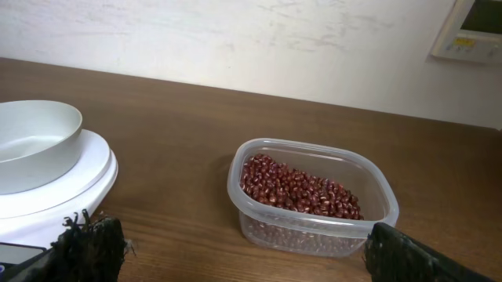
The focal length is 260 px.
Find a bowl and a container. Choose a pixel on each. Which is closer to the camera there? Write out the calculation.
Bowl: pixel (41, 124), depth ≈ 30.0 cm
Container: pixel (278, 228), depth ≈ 23.0 cm
Compare the depths: 23.0 < 30.0
Answer: container
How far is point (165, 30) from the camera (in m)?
0.561
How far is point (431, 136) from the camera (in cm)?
52.0
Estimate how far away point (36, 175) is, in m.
0.233
